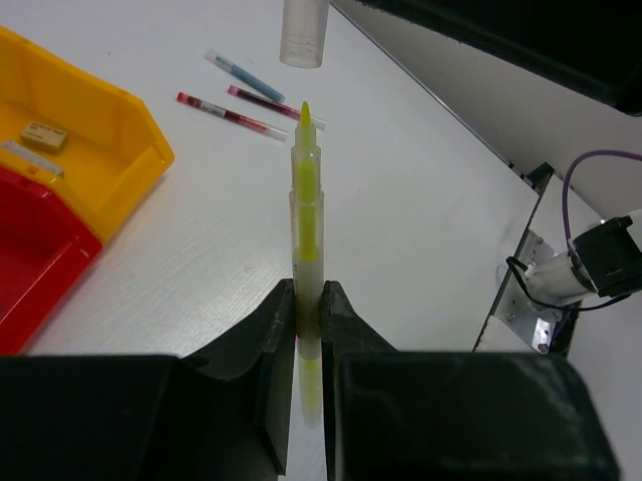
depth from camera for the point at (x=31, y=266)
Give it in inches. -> The depth is 12.3 in.
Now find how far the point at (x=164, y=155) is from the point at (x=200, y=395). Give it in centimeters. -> The distance is about 37.6 cm.
